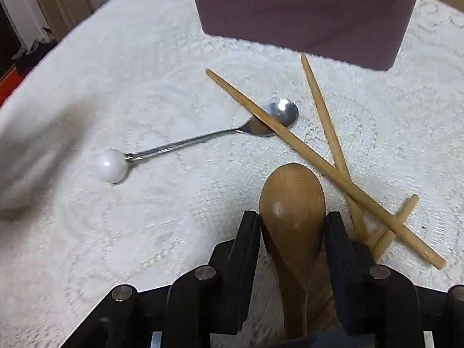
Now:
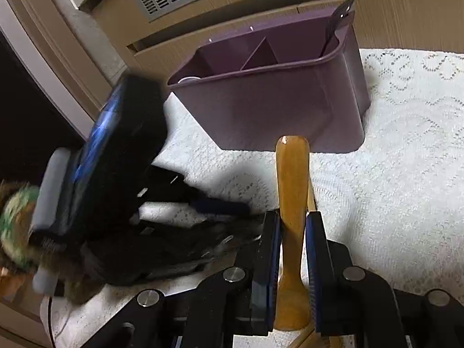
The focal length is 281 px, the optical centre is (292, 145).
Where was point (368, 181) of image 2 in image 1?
[404, 105]
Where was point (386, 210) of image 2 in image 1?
[427, 140]
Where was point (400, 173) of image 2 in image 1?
[437, 106]
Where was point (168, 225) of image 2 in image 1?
moved
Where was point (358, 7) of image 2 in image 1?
out of view
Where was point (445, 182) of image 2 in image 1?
out of view
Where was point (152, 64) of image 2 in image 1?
out of view
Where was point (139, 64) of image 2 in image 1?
out of view
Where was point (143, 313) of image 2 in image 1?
on the gripper
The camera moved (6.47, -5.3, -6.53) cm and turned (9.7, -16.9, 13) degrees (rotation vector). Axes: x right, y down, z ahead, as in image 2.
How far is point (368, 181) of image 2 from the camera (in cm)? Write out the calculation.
Match in image 1: (404, 105)
Lens distortion: too large to triangulate
Depth by eye ≈ 23.0 cm
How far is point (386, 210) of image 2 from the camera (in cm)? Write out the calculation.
Match in image 1: (427, 140)
Lens distortion: too large to triangulate
Depth by eye ≈ 20.6 cm
